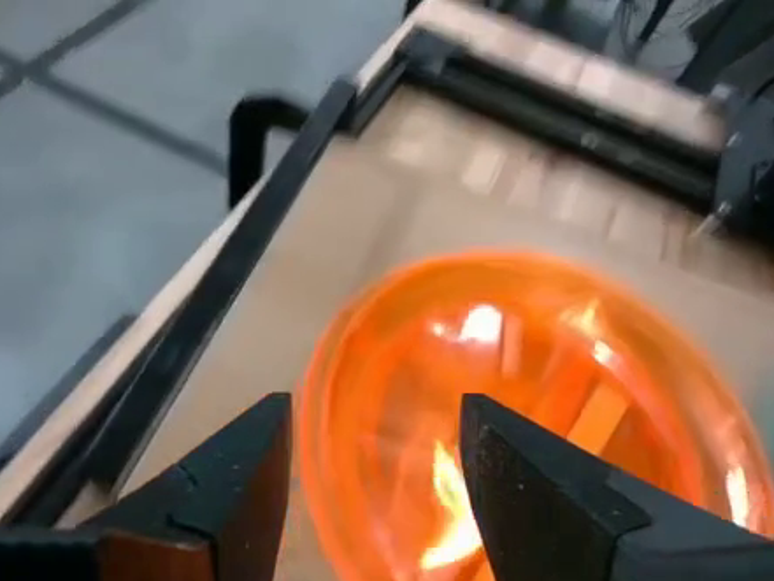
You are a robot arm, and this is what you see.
Q: is the orange plate near (501, 325) right of your jaws? Answer yes or no.
A: yes
Q: Does 0.08 m of forward motion overshoot the orange plate near (501, 325), in terms of where the gripper's fingertips end up? Answer yes or no.
A: no
